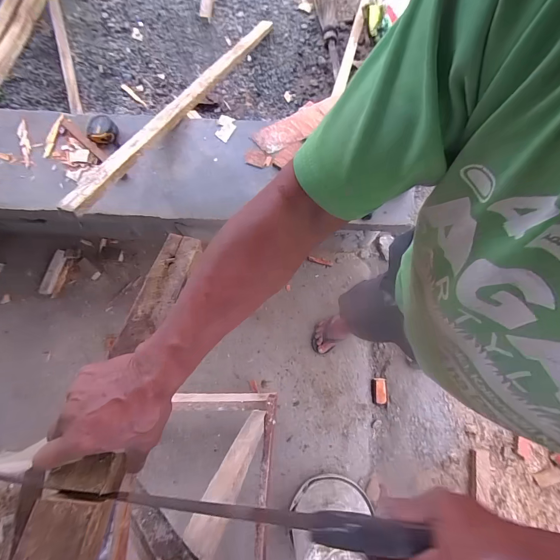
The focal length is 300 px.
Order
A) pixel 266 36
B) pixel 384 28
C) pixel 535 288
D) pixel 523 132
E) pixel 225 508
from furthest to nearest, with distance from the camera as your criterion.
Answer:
pixel 266 36
pixel 384 28
pixel 225 508
pixel 535 288
pixel 523 132

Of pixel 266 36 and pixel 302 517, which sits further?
pixel 266 36

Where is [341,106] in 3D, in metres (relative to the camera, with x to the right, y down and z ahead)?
(0.045, -0.127, 0.220)

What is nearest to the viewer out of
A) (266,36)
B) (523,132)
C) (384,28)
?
(523,132)

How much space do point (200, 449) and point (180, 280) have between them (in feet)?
3.515

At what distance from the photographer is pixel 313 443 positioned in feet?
3.882

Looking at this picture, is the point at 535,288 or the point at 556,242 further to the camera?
the point at 535,288

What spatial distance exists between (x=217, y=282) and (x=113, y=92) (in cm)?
157.5

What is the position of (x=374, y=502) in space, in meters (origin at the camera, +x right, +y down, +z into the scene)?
(0.344, 0.812, 1.094)

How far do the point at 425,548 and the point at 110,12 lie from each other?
6.857 ft

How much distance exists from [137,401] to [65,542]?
114 mm

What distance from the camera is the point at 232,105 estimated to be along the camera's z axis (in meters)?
1.410

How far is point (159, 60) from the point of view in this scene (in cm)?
141.9

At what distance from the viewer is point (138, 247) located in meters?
1.406

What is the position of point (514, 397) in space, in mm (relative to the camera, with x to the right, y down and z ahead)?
(206, 103, 261)

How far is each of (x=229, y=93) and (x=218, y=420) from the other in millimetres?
1450

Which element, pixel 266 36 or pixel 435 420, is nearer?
pixel 435 420

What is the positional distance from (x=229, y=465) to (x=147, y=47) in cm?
176.8

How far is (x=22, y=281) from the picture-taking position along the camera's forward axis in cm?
139.5

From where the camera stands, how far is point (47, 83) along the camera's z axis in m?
1.380

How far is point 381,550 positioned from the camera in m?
0.243

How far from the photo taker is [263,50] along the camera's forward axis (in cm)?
140.9

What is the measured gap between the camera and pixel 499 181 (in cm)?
17.1
